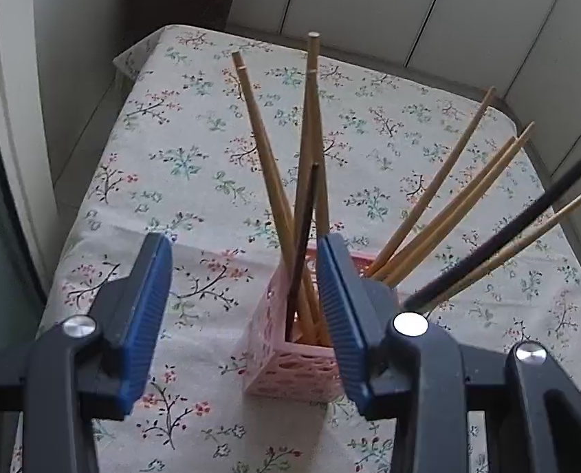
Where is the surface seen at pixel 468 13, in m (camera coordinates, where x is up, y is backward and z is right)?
(0.614, -1.036, 0.545)

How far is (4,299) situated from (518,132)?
139.7cm

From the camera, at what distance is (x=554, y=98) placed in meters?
1.037

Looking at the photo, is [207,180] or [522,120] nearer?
[207,180]

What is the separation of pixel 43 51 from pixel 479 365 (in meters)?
0.635

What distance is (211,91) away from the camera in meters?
0.477

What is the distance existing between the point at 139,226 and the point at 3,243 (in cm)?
13.0

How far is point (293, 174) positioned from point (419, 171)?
6.74 inches

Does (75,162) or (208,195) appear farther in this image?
(75,162)

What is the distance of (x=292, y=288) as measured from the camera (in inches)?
9.47

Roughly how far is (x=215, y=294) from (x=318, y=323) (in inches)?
4.12

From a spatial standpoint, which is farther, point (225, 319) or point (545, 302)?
point (545, 302)

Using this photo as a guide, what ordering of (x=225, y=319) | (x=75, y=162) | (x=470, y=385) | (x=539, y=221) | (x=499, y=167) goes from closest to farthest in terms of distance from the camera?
(x=470, y=385), (x=499, y=167), (x=225, y=319), (x=539, y=221), (x=75, y=162)

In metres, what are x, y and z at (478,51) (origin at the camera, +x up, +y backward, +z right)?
(0.538, -1.137, 0.604)

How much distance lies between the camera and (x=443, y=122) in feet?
1.927

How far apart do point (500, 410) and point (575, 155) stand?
1.178m

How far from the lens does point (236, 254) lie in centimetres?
36.0

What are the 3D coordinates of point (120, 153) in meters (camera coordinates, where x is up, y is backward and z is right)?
(0.077, -0.384, -0.165)

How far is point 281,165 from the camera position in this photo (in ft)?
1.440

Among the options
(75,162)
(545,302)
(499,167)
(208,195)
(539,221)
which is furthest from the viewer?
(75,162)

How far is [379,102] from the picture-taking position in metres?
0.568

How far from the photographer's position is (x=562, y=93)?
3.284 ft

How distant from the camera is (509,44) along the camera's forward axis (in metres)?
1.112
